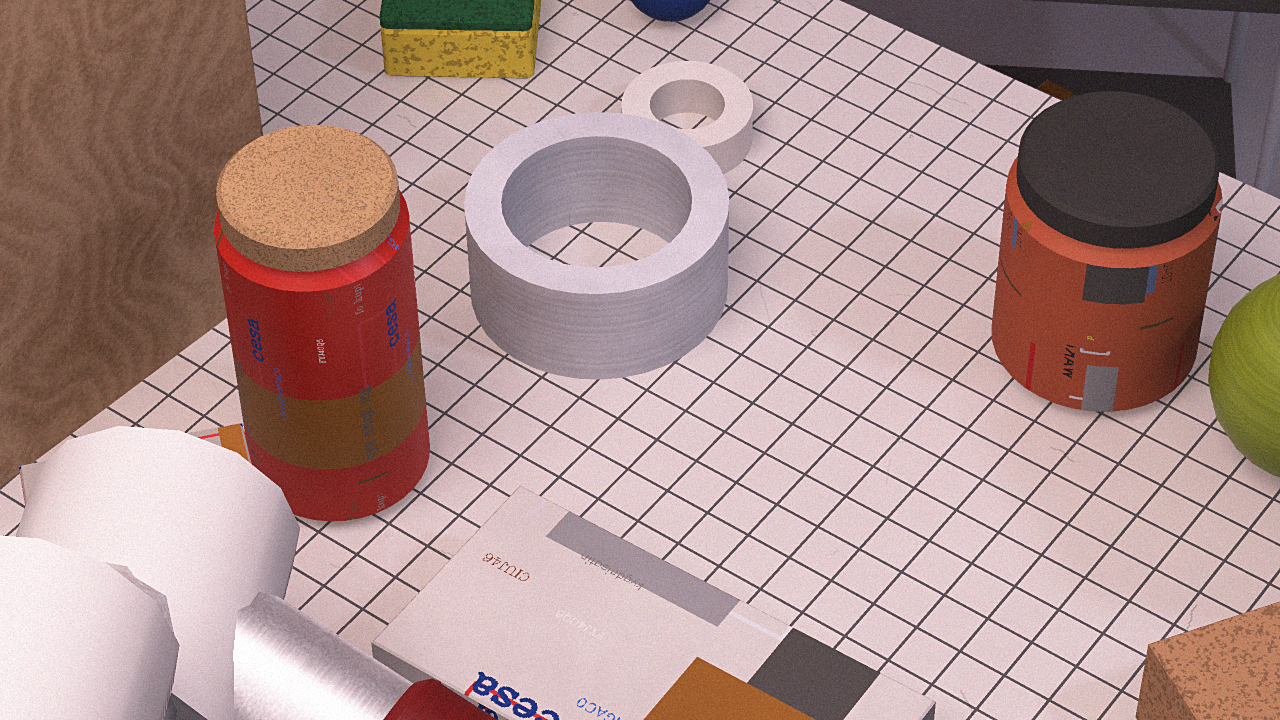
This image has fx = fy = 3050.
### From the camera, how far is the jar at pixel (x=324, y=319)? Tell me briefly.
Approximately 1075 millimetres.

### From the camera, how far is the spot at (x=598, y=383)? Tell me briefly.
Approximately 1210 millimetres.

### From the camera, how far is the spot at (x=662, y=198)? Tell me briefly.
Approximately 1250 millimetres.

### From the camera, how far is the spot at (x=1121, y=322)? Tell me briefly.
Approximately 1152 millimetres.

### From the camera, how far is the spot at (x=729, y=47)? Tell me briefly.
Approximately 1350 millimetres.

